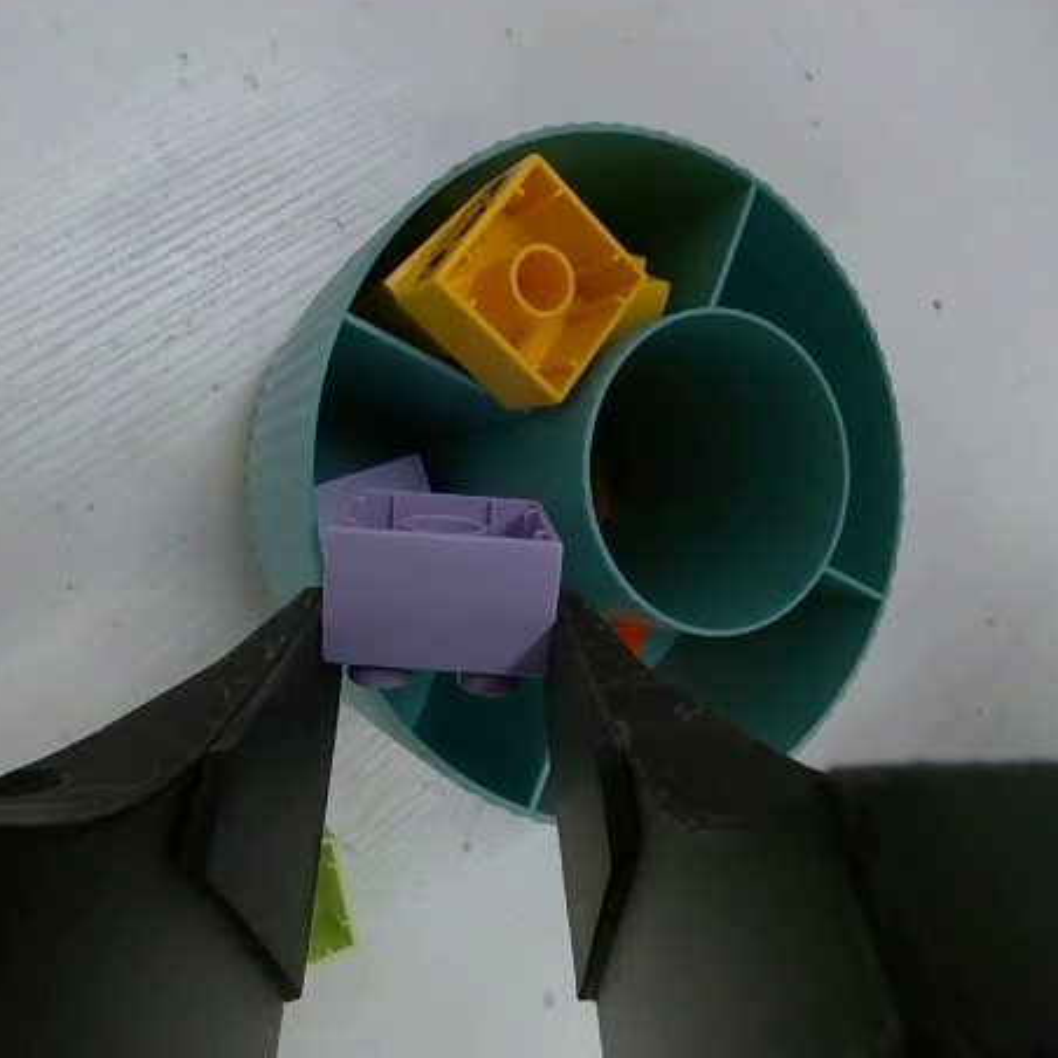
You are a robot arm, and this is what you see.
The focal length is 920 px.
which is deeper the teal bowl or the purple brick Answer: The teal bowl
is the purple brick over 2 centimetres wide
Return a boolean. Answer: True
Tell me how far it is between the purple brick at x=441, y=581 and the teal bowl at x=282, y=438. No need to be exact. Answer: 7 centimetres
